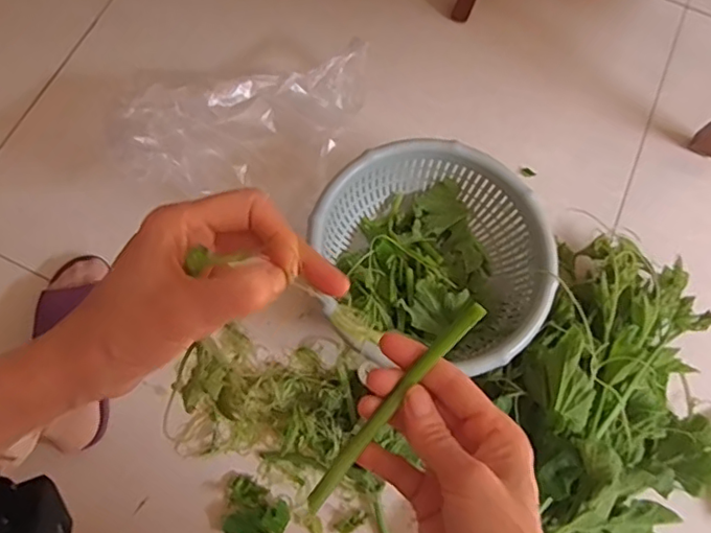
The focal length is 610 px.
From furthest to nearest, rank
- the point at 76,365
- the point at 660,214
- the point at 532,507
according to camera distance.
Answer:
1. the point at 660,214
2. the point at 532,507
3. the point at 76,365

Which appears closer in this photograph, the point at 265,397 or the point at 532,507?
the point at 532,507

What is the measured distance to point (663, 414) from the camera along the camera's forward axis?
2.542ft

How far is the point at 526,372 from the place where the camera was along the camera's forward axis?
0.724m

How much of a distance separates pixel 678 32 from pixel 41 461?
1.100 metres

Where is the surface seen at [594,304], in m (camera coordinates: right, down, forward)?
(0.293, 0.046, 0.773)

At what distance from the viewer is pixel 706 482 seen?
73.8cm

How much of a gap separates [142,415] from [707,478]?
66.0 centimetres

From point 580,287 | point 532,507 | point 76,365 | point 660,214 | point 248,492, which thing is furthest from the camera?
point 660,214

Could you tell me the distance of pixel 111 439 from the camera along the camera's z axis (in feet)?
2.345

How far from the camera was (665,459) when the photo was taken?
0.760m

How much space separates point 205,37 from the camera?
3.106 feet

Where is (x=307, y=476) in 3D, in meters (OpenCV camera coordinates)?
(-0.056, 0.242, 0.718)

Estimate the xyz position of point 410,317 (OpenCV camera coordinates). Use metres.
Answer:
(0.065, 0.060, 0.744)

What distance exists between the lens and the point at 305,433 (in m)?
0.726

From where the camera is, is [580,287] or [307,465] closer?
[307,465]

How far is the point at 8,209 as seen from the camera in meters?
0.818

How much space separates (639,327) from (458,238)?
238 millimetres

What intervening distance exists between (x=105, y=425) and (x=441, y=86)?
673 millimetres

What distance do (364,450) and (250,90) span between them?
0.549 meters

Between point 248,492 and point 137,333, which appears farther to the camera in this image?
point 248,492

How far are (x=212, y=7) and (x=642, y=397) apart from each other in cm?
84.0

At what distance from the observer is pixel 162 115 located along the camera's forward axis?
2.372 ft
